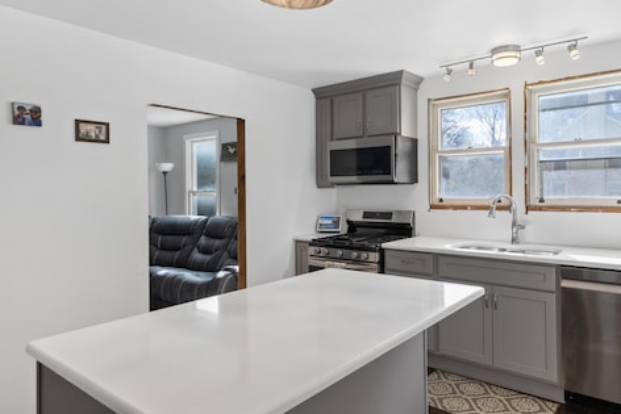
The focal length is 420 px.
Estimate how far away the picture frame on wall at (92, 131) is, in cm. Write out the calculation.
Edge pixels: (74, 130), (109, 133)
Actual size: about 21.7 cm
Apparent size = sqrt((109 - 74)^2 + (133 - 130)^2) = 35 px
Depth = focal length * actual size / apparent size = 420 * 21.7 / 35 = 260.4 cm
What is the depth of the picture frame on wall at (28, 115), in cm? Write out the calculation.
Edge pixels: (11, 114), (42, 114)
Actual size: about 16.6 cm
Apparent size = 42 - 11 = 31 px
Depth = focal length * actual size / apparent size = 420 * 16.6 / 31 = 224.9 cm
